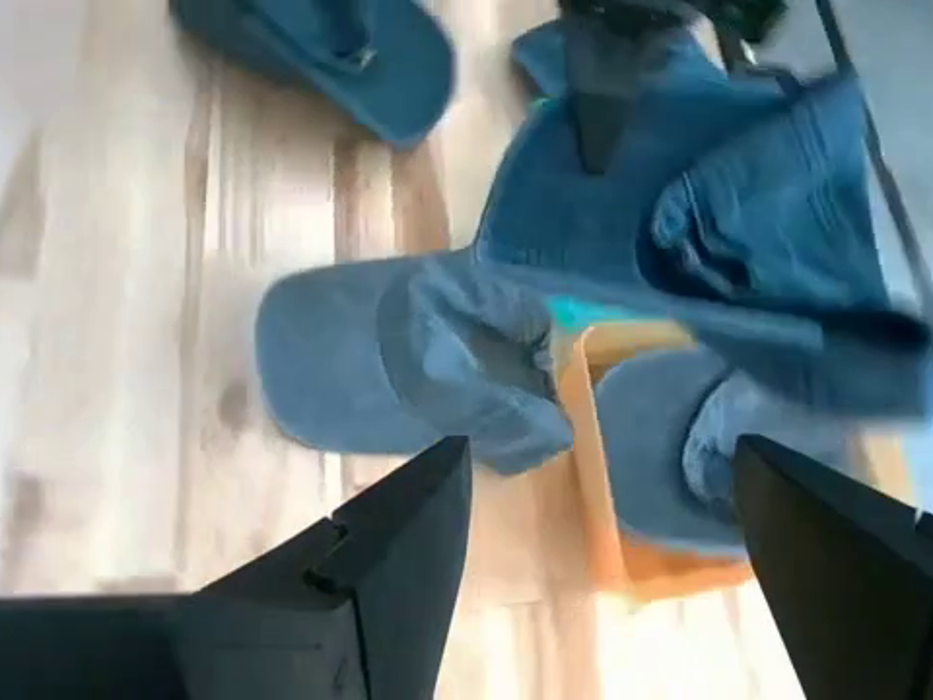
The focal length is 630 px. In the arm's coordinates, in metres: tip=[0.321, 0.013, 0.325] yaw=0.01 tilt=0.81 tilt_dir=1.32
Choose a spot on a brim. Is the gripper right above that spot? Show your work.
Brim: pixel (652, 391)
Where the gripper would land: (430, 584)
Gap right in the image ≈ 0.156 m
Gap up in the image ≈ 0.143 m
Image right, in the arm's axes = (cos(yaw), sin(yaw)) = (cos(0.01), sin(0.01)) = (1.000, 0.010)
Image up, in the arm's axes = (-sin(yaw), cos(yaw)) = (-0.010, 1.000)
Move = gap right × image right + gap up × image up = 0.156 × (1.000, 0.010) + 0.143 × (-0.010, 1.000) = (0.155, 0.145) m
Goal = tip + move = (0.321, 0.013) + (0.155, 0.145) = (0.476, 0.158) m
Length of the move = √(0.155² + 0.145²) = 0.212 m
Lined up (within 0.02 m)? 0.212 ≥ 0.02, so no
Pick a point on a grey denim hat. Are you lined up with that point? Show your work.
Grey denim hat: pixel (401, 339)
Where the gripper would land: (430, 584)
Gap right in the image ≈ -0.037 m
Gap up in the image ≈ 0.141 m
Image right, in the arm's axes = (cos(yaw), sin(yaw)) = (cos(0.01), sin(0.01)) = (1.000, 0.010)
Image up, in the arm's axes = (-sin(yaw), cos(yaw)) = (-0.010, 1.000)
Move = gap right × image right + gap up × image up = -0.037 × (1.000, 0.010) + 0.141 × (-0.010, 1.000) = (-0.038, 0.141) m
Goal = tip + move = (0.321, 0.013) + (-0.038, 0.141) = (0.283, 0.154) m
Length of the move = √((-0.038)² + 0.141²) = 0.146 m
Lined up (within 0.02 m)? 0.146 ≥ 0.02, so no
